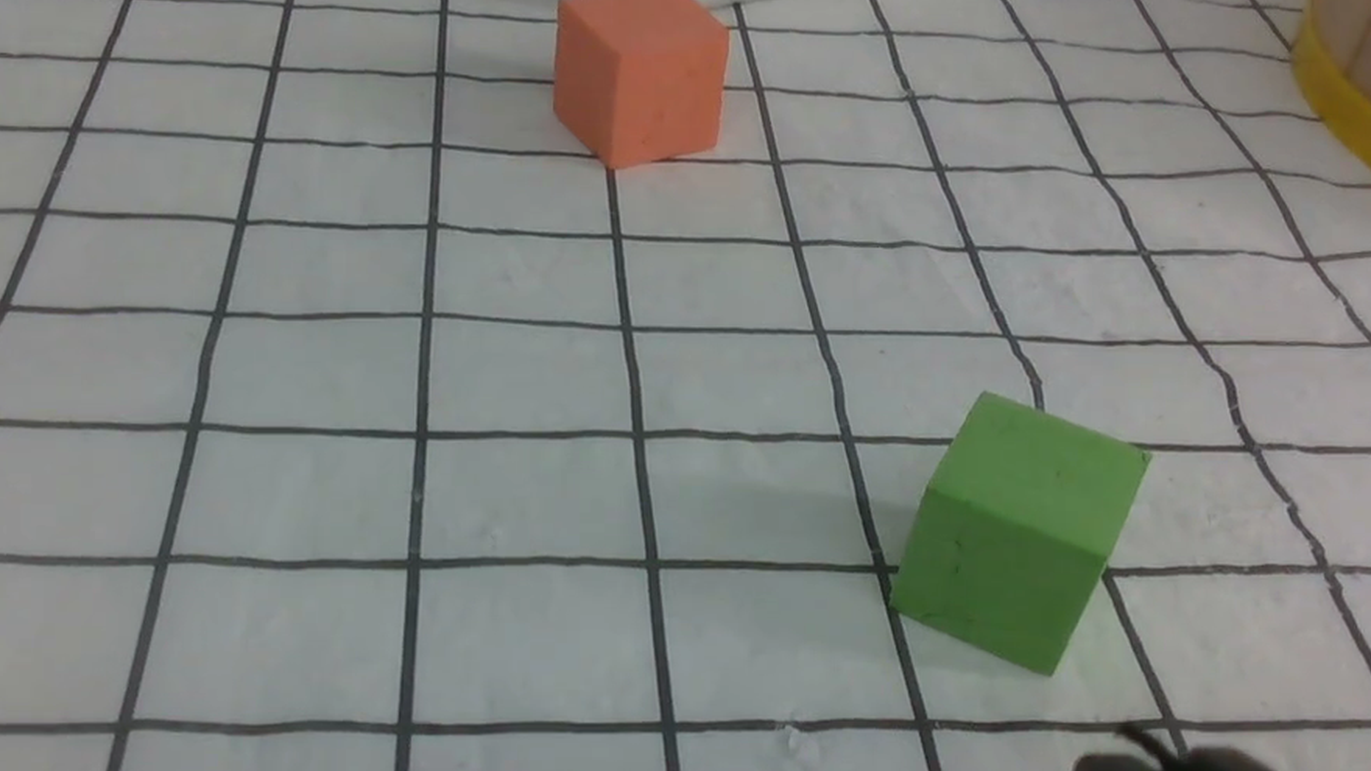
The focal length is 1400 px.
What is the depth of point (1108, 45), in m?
0.535
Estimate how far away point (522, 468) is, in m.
0.338
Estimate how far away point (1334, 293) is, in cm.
42.2
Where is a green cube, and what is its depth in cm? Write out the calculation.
Position in the image: (1018, 535)
Edges: (969, 642), (1061, 419)
Span in pixels = √((1061 − 969)² + (642 − 419)²) = 241 px
True span ≈ 5.1 cm
Depth = focal length × true span ÷ span in pixels = 1400 × 5.1 ÷ 241 = 29.6 cm
